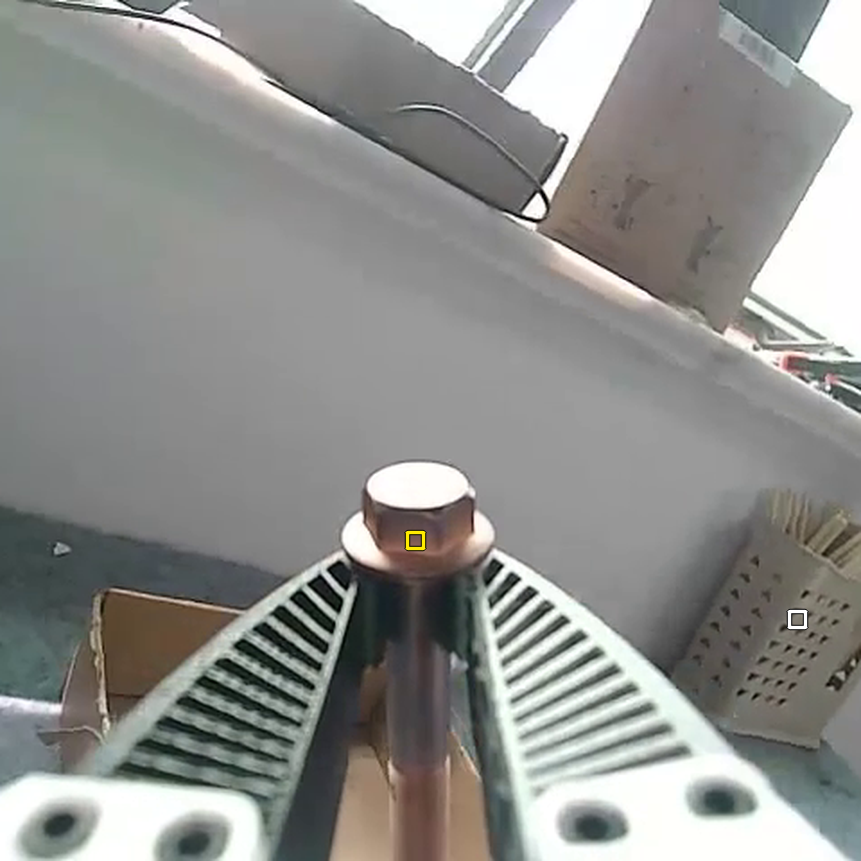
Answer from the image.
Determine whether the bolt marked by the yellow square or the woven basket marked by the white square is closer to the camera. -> the bolt
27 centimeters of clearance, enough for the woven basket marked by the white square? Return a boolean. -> true
